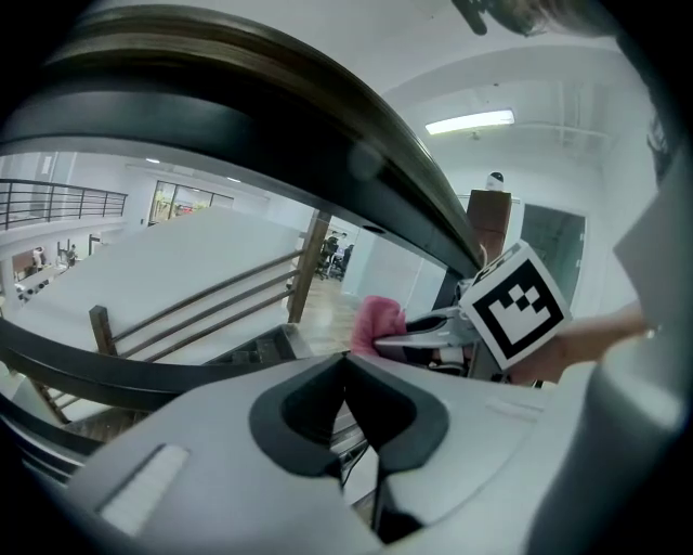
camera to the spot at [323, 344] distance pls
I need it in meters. 1.39 m
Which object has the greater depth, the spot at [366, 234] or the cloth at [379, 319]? The spot at [366, 234]
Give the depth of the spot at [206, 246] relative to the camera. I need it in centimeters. 103 cm
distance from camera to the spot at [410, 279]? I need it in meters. 2.51 m
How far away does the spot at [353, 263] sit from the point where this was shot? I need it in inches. 120 in
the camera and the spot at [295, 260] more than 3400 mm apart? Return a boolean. False
